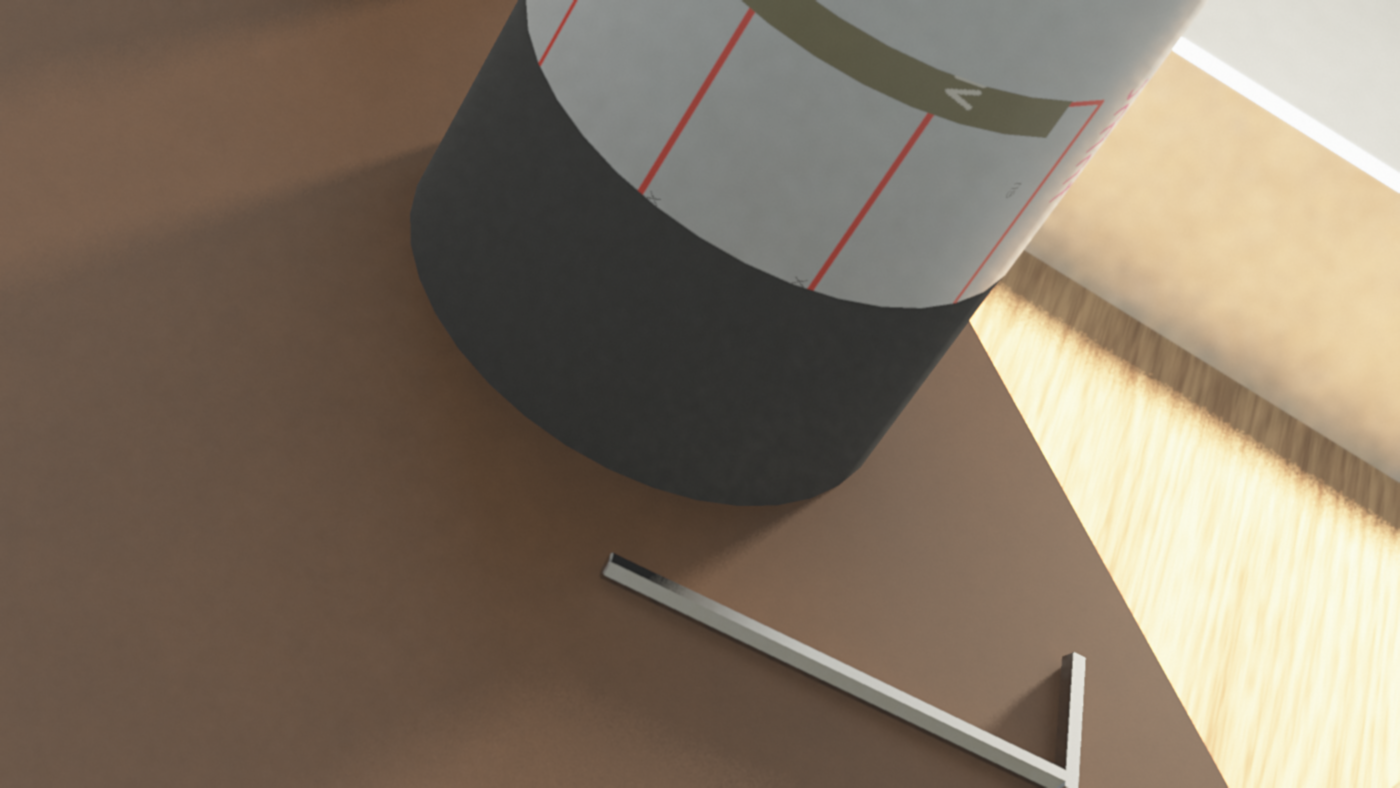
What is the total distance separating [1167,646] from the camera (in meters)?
1.454

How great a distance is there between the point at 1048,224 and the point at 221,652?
4.450ft

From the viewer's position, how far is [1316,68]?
3862 millimetres

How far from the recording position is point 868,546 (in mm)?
385

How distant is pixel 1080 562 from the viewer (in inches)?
15.97

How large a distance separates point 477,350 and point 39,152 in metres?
0.063

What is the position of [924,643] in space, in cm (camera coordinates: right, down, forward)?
(3.0, 3.4, 37.7)

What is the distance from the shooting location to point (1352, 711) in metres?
1.490

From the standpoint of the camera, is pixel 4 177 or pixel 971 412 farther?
pixel 971 412

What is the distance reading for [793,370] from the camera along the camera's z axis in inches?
14.16

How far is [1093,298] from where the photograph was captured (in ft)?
5.430

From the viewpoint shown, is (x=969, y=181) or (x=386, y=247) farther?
(x=386, y=247)

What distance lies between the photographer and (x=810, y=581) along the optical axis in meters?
0.375

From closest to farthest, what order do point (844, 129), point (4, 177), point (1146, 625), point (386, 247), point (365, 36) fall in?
1. point (844, 129)
2. point (4, 177)
3. point (386, 247)
4. point (365, 36)
5. point (1146, 625)

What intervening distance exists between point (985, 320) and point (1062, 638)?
3.942 ft

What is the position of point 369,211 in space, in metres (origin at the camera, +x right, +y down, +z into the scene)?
(-0.046, -0.025, 0.385)

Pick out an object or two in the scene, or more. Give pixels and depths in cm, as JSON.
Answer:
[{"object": "hex key", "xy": [869, 685], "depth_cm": 36.1}]

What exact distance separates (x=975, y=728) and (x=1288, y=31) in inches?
144.37
